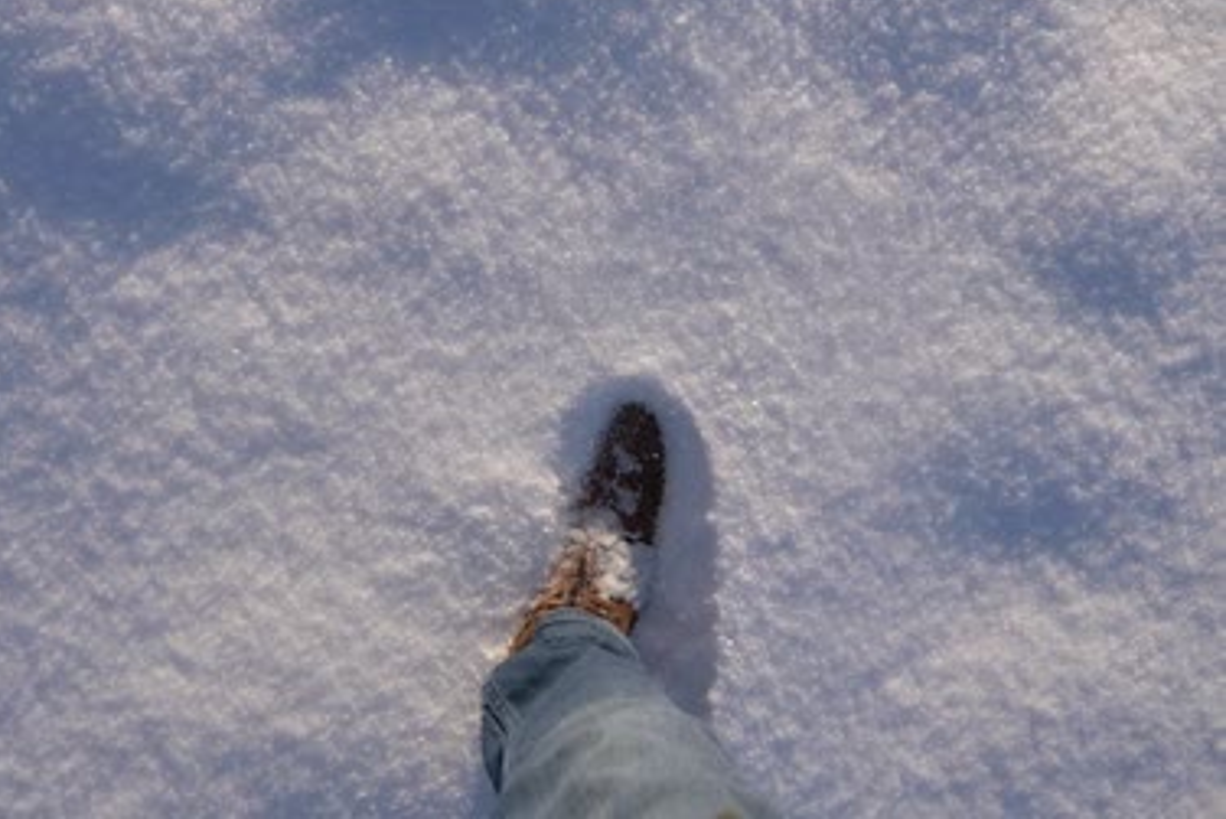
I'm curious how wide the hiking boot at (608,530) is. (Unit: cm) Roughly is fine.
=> 10 centimetres
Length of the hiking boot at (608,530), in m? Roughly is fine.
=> 0.31 metres
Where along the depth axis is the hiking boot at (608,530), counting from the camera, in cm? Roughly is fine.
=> 194 centimetres
